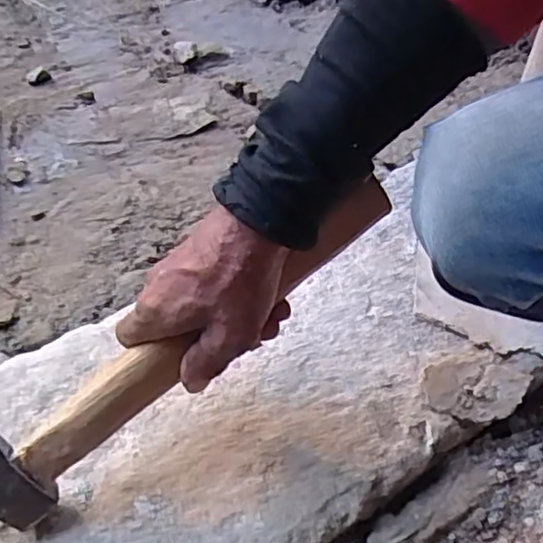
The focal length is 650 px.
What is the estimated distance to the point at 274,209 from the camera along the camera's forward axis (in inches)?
13.88

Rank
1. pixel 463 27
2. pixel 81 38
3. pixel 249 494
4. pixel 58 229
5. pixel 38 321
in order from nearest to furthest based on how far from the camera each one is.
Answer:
pixel 463 27
pixel 249 494
pixel 38 321
pixel 58 229
pixel 81 38

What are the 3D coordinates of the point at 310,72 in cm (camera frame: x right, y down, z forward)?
(2.2, -11.1, 36.0)

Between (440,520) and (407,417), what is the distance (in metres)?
0.08

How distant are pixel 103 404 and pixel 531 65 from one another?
396 millimetres

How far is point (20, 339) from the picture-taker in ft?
1.95

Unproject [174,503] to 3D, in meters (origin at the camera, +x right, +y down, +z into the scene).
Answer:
(-0.068, 0.162, 0.455)

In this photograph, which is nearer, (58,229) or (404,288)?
(404,288)

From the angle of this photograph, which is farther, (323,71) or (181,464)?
(181,464)

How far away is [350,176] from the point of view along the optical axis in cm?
37.4

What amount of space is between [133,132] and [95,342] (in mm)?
346

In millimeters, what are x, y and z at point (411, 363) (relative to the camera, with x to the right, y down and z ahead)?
(113, 74, 517)

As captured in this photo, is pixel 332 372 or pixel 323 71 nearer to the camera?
pixel 323 71

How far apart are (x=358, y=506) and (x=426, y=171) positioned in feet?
0.83

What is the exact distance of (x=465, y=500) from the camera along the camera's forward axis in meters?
0.48

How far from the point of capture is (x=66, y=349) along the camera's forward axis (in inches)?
20.96

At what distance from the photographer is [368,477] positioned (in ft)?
1.52

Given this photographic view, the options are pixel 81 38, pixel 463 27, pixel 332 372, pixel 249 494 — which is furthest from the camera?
pixel 81 38

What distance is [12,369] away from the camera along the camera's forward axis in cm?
52.5

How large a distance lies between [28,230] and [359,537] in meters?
0.46

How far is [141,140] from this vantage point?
78.5cm

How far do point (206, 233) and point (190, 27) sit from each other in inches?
25.69

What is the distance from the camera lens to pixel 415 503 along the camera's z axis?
479mm
